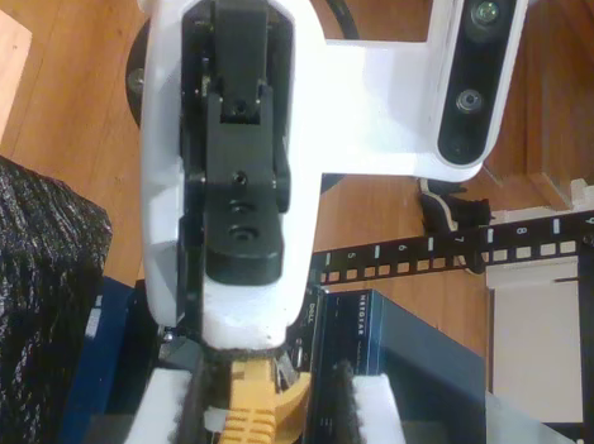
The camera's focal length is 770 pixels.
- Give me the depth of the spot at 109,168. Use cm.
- Around 183 cm.
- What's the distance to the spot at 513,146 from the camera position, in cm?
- Around 313 cm.
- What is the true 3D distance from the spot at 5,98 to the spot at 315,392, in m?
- Around 0.39 m.
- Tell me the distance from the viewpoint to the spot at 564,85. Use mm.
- Around 3403 mm.
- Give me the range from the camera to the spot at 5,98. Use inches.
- Around 28 in.
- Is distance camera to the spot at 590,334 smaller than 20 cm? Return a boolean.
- False
